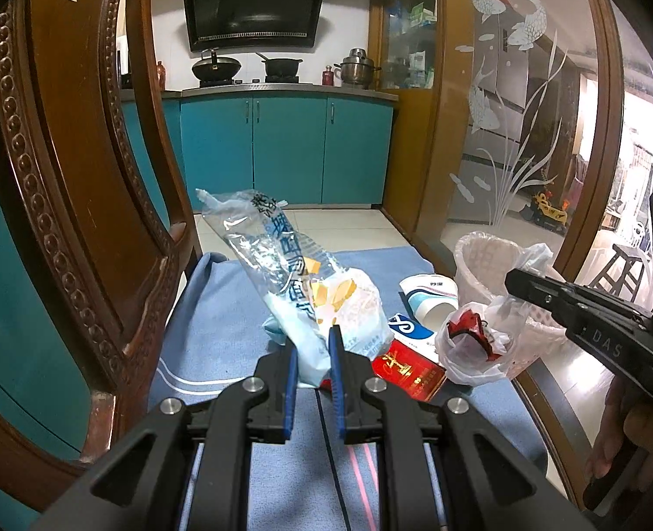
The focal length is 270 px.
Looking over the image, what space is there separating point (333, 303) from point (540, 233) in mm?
829

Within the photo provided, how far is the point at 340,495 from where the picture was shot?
0.166 meters

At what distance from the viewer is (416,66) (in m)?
1.184

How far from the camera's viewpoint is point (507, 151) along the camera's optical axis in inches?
27.92

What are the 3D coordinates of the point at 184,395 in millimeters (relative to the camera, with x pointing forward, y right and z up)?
(228, -147, -136)

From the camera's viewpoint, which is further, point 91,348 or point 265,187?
point 265,187

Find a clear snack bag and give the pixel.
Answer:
(297, 283)

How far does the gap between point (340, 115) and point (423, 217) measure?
74.4 cm

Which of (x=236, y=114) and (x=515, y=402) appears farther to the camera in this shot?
(x=236, y=114)

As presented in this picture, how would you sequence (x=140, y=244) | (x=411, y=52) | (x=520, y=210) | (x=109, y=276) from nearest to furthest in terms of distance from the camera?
(x=109, y=276)
(x=140, y=244)
(x=520, y=210)
(x=411, y=52)

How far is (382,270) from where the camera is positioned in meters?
0.441

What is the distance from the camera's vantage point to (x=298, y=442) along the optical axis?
208 mm

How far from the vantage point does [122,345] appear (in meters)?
0.156

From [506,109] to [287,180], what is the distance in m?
1.237

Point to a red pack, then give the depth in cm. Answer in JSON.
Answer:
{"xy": [406, 371], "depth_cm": 25.7}

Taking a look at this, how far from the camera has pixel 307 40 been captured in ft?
4.528

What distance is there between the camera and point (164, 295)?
0.246m

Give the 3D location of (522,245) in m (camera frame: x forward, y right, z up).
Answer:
(0.706, 0.647, 0.066)

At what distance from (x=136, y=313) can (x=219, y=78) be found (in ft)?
5.388
